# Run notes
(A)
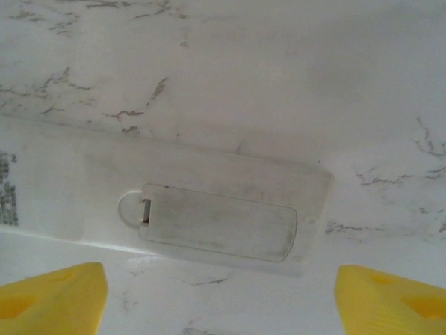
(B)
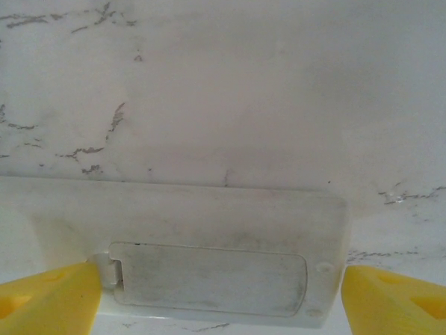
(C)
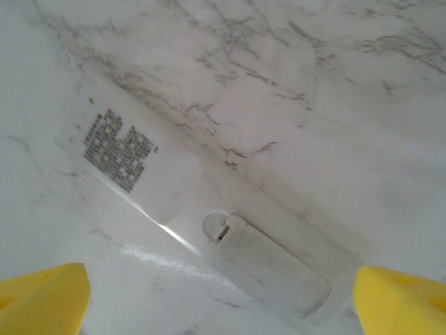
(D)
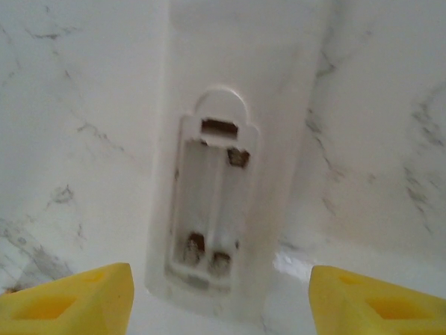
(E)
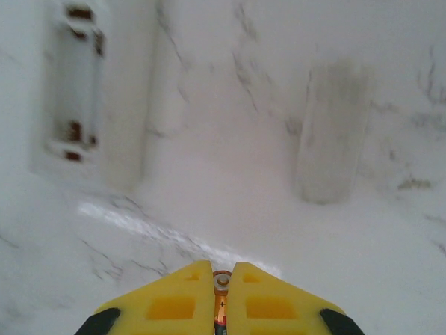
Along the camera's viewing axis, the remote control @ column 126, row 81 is 11.5 cm out.
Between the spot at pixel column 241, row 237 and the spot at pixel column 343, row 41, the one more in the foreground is the spot at pixel column 343, row 41.
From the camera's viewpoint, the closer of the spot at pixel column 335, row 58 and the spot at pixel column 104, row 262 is the spot at pixel column 335, row 58.
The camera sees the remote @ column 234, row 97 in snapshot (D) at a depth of 8.5 cm.
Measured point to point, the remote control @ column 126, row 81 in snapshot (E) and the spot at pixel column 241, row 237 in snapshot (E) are 8.8 cm apart.
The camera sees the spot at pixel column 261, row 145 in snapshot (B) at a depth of 9.9 cm.
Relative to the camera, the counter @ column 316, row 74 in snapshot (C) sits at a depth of 14.7 cm.
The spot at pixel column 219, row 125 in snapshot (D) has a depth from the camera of 8.9 cm.
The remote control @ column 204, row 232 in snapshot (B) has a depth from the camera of 8.6 cm.
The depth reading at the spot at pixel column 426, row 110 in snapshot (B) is 9.4 cm.
